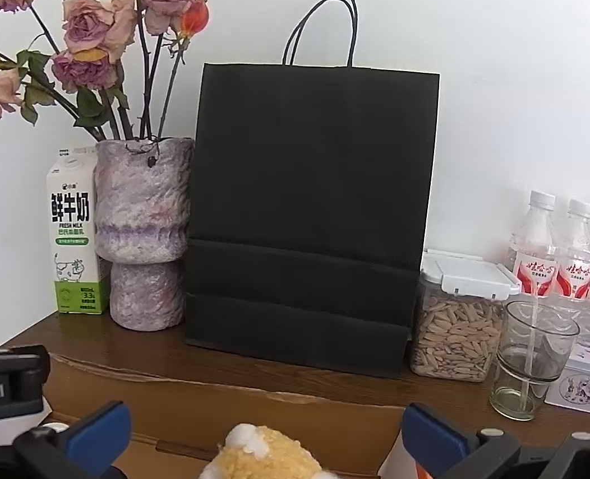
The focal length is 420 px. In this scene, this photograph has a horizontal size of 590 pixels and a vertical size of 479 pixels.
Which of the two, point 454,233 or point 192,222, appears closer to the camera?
point 192,222

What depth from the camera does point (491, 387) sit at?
426 millimetres

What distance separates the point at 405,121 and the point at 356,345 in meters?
0.242

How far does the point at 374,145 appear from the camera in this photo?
403 millimetres

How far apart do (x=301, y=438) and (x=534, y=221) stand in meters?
0.377

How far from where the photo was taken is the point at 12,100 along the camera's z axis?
0.377 metres

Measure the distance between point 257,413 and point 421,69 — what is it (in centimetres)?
43.7

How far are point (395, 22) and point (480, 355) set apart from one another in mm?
416

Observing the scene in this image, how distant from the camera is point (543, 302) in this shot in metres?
0.445

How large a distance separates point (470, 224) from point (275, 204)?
10.09 inches

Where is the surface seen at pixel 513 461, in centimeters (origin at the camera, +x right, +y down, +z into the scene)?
(4.9, 4.6, 7.2)

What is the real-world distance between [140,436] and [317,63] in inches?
18.05

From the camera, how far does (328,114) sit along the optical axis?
41.4 cm

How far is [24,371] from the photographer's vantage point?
12.7 centimetres

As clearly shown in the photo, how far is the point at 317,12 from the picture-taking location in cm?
47.7

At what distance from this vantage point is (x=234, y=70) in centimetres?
42.7

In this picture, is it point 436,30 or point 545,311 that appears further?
point 436,30

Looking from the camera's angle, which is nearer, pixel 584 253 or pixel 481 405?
pixel 481 405

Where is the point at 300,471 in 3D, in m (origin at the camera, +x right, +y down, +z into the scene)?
(0.004, 0.117, 0.188)

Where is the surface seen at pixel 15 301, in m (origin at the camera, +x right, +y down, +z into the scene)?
(-0.547, 0.102, 0.683)

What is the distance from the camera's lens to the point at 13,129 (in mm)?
603

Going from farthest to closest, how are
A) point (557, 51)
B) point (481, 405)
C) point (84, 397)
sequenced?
point (557, 51) → point (481, 405) → point (84, 397)

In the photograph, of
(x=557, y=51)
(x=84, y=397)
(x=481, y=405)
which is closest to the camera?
(x=84, y=397)
